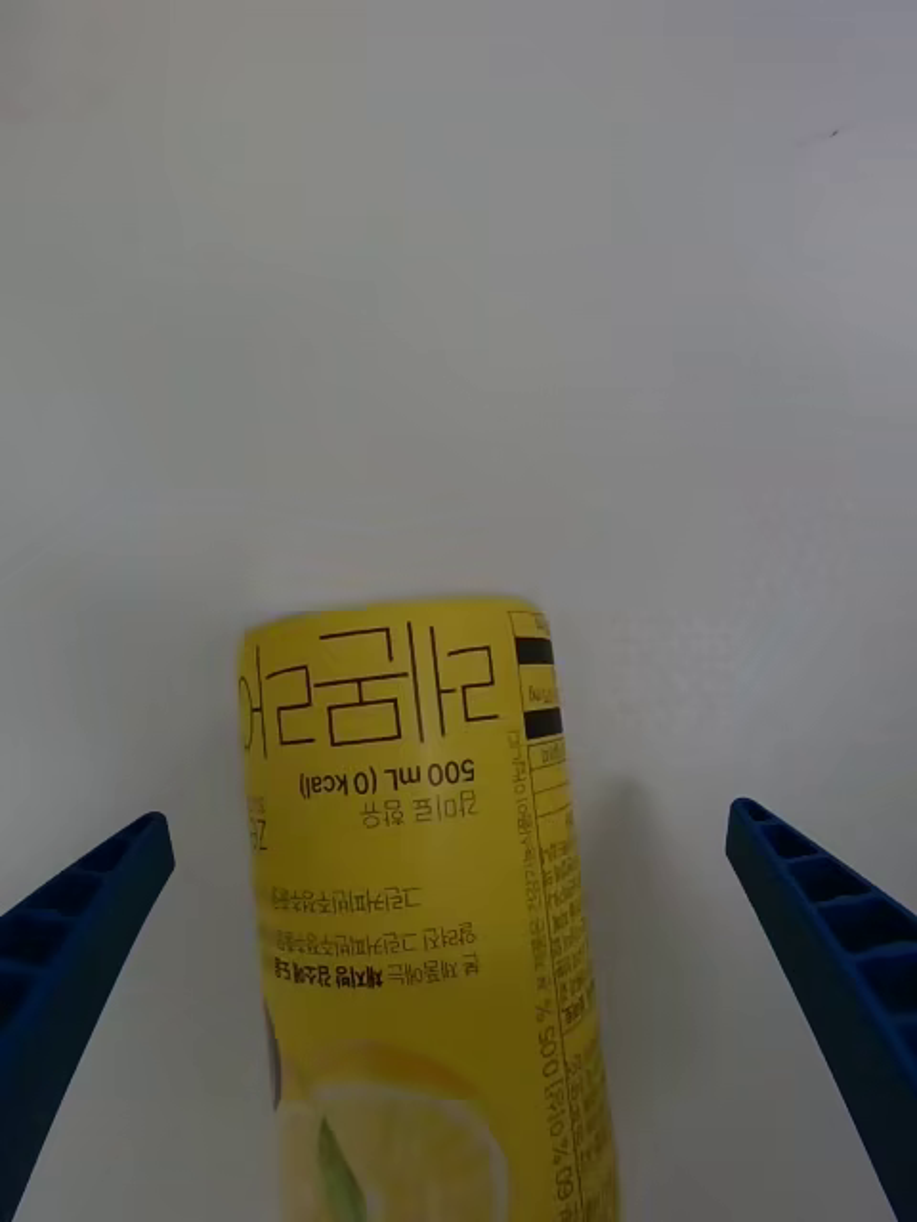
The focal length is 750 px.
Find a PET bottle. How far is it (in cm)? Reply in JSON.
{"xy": [411, 917], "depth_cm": 12.0}
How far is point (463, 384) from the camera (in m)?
0.19
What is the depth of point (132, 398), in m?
0.20
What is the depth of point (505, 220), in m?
0.20
